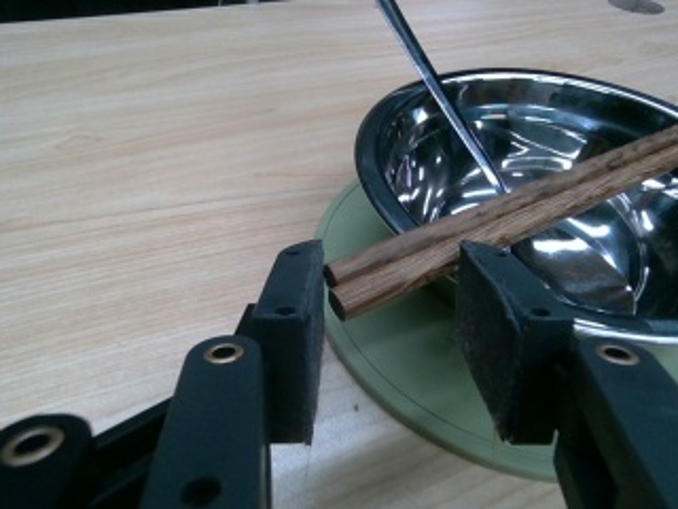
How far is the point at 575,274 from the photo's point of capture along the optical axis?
0.533 feet

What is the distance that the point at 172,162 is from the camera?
22.1 cm

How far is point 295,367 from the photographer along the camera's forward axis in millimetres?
76

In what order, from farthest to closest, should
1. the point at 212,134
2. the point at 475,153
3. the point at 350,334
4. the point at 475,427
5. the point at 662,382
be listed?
the point at 212,134, the point at 475,153, the point at 350,334, the point at 475,427, the point at 662,382

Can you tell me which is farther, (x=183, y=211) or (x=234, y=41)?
(x=234, y=41)

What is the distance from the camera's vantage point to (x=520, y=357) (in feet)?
0.24

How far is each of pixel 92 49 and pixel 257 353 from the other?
315mm

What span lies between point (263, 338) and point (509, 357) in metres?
0.04

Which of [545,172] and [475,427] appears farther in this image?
[545,172]

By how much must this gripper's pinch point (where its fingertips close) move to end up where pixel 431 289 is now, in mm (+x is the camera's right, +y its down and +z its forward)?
(21, 5, 49)

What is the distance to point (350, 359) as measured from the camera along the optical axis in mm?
146

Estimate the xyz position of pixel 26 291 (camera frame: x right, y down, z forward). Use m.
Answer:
(-0.111, 0.013, 0.165)

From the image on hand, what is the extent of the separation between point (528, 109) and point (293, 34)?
209 mm

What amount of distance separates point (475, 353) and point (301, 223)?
0.384ft

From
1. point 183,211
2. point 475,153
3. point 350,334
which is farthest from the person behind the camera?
point 183,211

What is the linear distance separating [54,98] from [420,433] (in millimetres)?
261

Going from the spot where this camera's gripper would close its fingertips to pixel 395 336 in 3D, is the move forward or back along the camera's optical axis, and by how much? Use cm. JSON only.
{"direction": "forward", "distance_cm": 3.9}

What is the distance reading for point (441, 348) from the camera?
0.488ft

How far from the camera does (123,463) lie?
0.06 meters

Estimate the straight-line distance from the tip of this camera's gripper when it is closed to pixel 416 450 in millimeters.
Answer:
52

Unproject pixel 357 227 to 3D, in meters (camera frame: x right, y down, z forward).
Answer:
(0.007, -0.011, 0.187)

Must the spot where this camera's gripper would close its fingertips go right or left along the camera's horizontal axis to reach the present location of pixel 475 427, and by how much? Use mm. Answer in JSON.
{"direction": "right", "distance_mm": 28}

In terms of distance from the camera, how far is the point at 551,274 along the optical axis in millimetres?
162

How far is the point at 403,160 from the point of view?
0.17 m

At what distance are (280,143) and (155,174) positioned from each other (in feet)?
0.21

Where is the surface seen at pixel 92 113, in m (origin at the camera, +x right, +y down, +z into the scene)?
(-0.133, -0.076, 0.249)

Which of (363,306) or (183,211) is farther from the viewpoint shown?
(183,211)
